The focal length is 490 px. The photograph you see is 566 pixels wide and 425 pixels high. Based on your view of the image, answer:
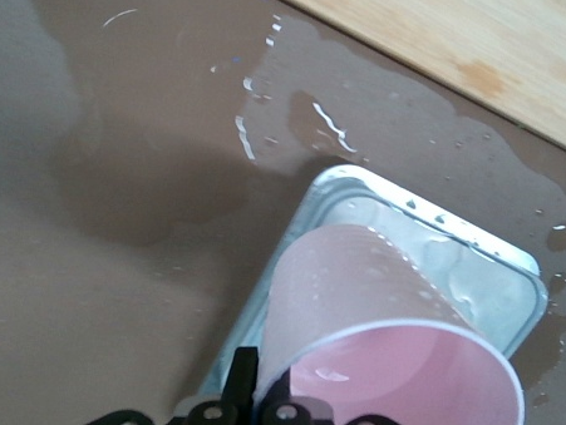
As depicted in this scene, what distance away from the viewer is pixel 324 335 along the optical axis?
0.393 ft

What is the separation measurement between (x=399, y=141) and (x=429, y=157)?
20 mm

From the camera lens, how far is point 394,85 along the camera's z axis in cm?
25.5

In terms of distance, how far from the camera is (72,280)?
10.96 inches

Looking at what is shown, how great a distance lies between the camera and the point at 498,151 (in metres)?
0.270

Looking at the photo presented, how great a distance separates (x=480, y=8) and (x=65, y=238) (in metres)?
0.246

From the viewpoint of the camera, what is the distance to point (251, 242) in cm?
27.8

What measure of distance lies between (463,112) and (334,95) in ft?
0.236

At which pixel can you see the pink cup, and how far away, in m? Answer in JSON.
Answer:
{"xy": [389, 370], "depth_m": 0.184}

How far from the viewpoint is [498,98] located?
0.247m

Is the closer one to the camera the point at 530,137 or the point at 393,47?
the point at 393,47

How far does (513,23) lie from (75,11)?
21.3cm

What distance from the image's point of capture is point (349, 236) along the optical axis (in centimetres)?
18.4

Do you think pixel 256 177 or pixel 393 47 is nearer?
pixel 393 47

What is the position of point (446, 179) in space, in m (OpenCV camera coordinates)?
(0.093, -0.019, 0.274)

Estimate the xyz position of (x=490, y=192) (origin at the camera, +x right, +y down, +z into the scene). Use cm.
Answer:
(12.0, -1.2, 27.8)

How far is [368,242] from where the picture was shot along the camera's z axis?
17.9cm

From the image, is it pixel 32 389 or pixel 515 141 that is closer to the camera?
pixel 515 141
